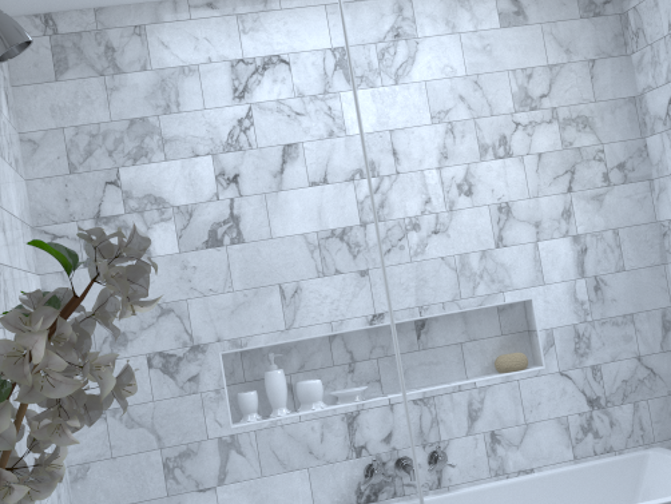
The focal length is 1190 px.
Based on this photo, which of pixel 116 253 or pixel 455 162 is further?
pixel 455 162

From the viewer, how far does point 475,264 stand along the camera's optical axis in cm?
614

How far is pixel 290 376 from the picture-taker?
6077 mm

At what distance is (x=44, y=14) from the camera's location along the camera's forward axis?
7035 millimetres

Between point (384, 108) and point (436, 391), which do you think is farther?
point (384, 108)

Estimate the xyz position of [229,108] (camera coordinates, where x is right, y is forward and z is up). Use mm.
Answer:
(-595, 6698, 806)

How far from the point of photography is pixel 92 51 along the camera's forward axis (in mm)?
6926

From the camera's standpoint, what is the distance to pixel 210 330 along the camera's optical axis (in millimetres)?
6161

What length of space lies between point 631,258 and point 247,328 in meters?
2.03

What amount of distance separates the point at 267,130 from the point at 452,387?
181 cm

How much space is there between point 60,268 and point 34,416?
16.9ft

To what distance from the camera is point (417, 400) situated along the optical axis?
5.83 m

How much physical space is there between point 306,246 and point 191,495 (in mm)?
1388

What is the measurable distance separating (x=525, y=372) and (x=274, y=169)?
1.78 meters

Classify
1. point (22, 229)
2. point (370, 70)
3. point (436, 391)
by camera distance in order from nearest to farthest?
point (436, 391), point (22, 229), point (370, 70)

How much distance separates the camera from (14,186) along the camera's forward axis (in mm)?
6335

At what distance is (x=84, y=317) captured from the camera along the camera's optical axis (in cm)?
141

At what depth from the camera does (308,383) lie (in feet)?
19.6

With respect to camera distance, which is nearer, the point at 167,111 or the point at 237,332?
the point at 237,332

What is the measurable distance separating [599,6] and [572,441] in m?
2.65

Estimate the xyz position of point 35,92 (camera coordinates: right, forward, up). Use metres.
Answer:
(-1.70, 6.87, 0.91)

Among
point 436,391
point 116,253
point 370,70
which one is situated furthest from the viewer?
point 370,70

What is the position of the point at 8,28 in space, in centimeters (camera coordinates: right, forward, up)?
(-150, 555, 103)
